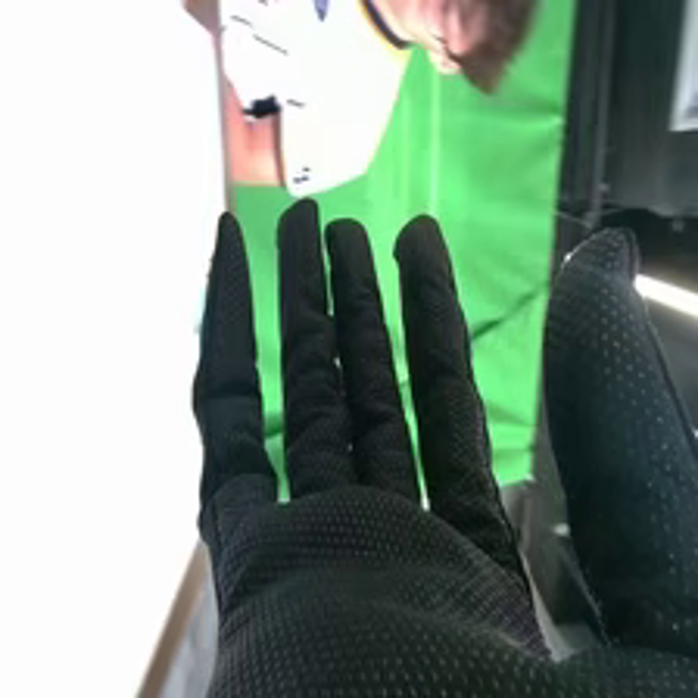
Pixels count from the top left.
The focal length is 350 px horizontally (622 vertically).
Operator: Estimate how far the surface at (646, 185) lies from the surface at (42, 110) in the physical scene. [centimetres]
Robot: 328.2
Operator: Estimate how far the surface at (188, 260) lies from the surface at (57, 509) in the physical scene. [centimetres]
Robot: 19.0
Operator: Estimate how far the surface at (506, 434) lies from the surface at (141, 110) in the physical scene. [centimetres]
Robot: 161.9
Operator: Check whether the distance from the camera to the surface at (646, 185) is below 200 cm. Return a boolean.
Robot: False
Operator: The surface at (506, 434) — depth? [centimetres]
Robot: 160.1
